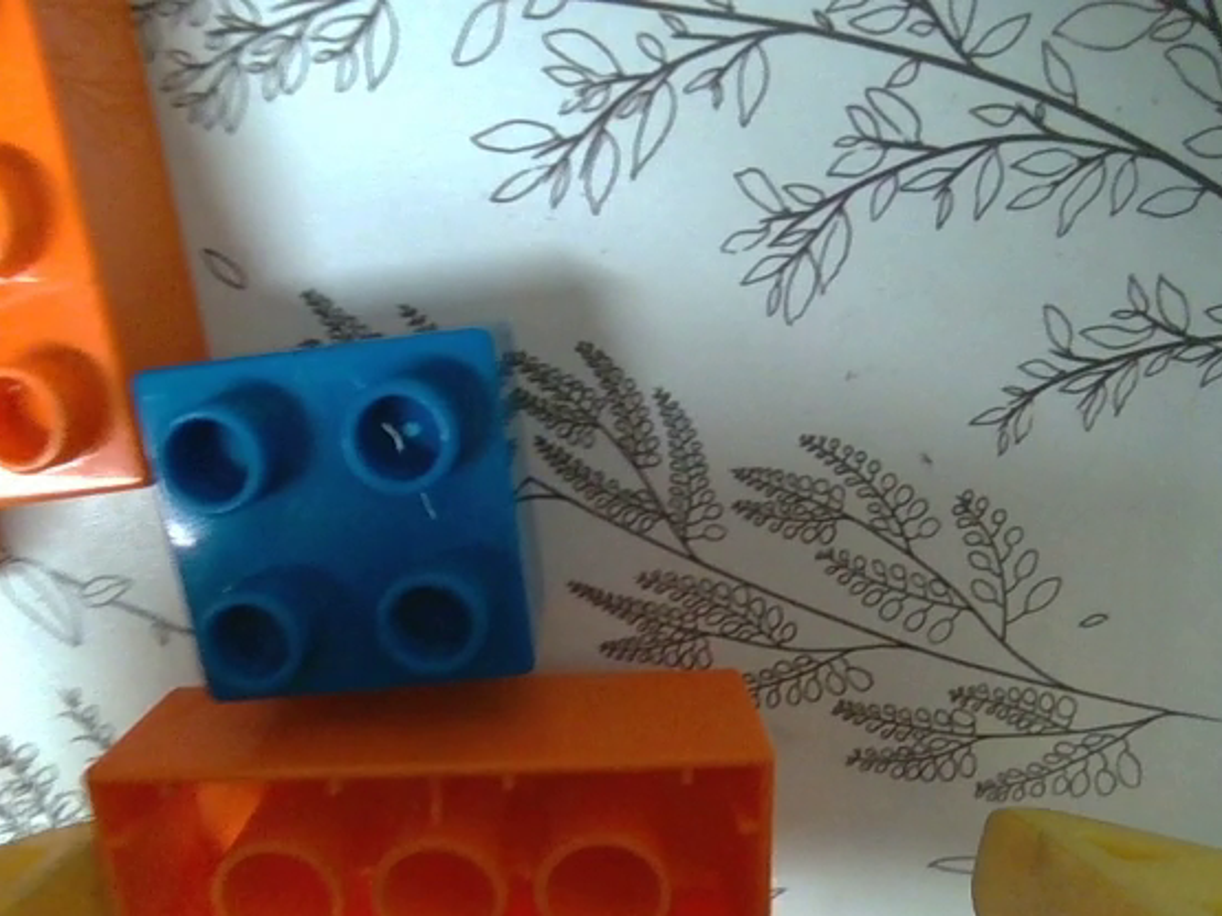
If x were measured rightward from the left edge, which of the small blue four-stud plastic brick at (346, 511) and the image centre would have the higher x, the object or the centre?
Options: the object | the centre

the centre

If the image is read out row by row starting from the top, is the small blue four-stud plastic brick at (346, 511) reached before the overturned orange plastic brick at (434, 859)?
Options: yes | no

yes

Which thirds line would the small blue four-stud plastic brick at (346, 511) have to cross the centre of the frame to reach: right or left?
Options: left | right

right

